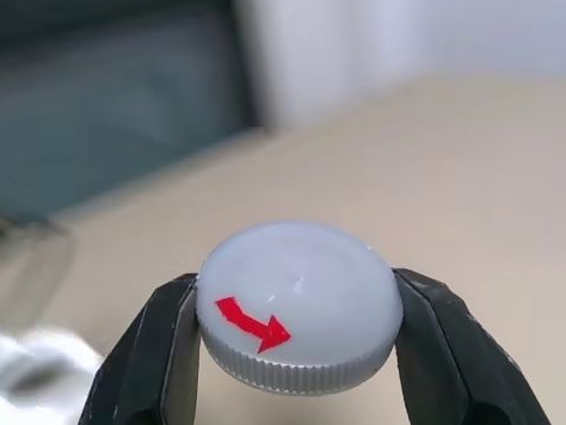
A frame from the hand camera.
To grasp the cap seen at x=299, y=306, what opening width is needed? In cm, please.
Roughly 5.2cm
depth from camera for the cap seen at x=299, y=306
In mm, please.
Roughly 116mm
